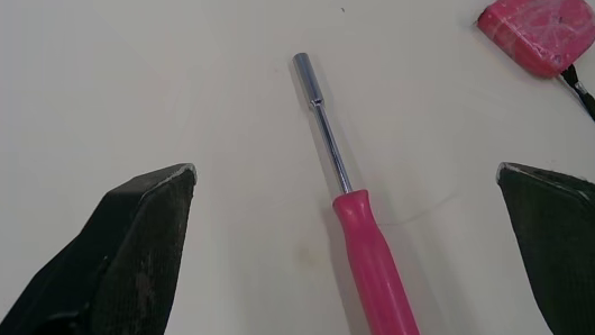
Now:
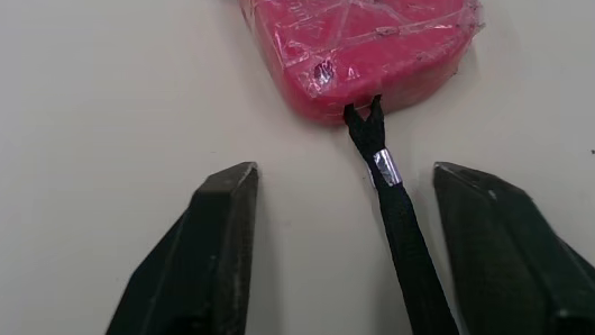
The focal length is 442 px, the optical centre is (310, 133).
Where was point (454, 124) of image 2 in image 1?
[590, 64]
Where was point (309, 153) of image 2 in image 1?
[548, 89]
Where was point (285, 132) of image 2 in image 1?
[535, 83]
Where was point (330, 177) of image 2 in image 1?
[559, 96]
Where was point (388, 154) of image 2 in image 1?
[580, 82]
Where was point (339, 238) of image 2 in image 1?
[573, 117]
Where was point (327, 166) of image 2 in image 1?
[556, 93]
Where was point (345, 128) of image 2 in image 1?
[555, 76]
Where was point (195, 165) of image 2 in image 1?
[512, 105]
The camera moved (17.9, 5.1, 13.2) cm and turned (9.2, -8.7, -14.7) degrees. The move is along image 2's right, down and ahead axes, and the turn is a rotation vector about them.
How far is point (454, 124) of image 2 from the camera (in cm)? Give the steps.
Match in image 1: (590, 64)
Lens distortion: small
With the camera's turn undone = (590, 64) rotated by (-9.2, 8.7, 14.7) degrees = (695, 222)
Disparity in x = 695 - 454 = 241 px
Pixels from centre = 695 - 310 = 385 px
Depth = (focal length * move right - pixels from centre * move ahead) / disparity = (442 * 17.9 - 385 * 13.2) / 241 = (7911.8 - 5082) / 241 = 2829.8 / 241 = 11.7 cm
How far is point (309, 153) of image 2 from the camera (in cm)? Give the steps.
Match in image 1: (548, 89)
Lens distortion: small
With the camera's turn undone = (548, 89) rotated by (-9.2, 8.7, 14.7) degrees = (639, 237)
Disparity in x = 639 - 309 = 330 px
Pixels from centre = 639 - 310 = 329 px
Depth = (focal length * move right - pixels from centre * move ahead) / disparity = (442 * 17.9 - 329 * 13.2) / 330 = (7911.8 - 4342.8) / 330 = 3569 / 330 = 10.8 cm
